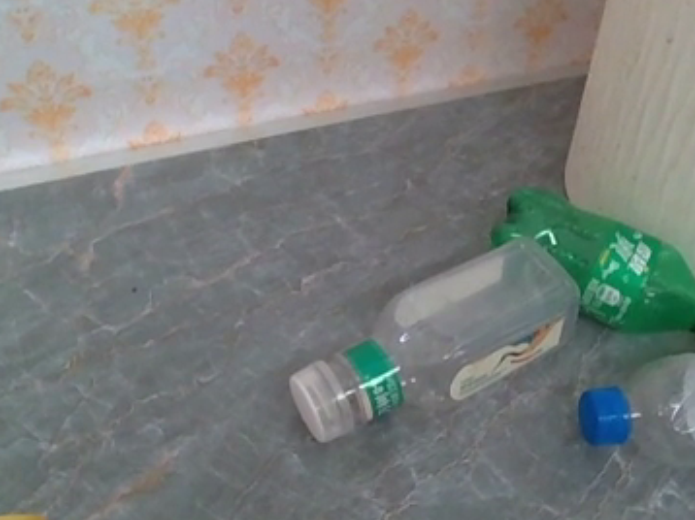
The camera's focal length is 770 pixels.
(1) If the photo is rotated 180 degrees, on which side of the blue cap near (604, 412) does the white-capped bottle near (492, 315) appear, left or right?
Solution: right
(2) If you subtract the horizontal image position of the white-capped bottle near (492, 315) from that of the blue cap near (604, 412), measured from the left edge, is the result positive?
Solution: yes
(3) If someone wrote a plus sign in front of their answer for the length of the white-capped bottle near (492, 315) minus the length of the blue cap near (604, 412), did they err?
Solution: no
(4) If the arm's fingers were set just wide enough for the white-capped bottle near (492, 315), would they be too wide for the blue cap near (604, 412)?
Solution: yes
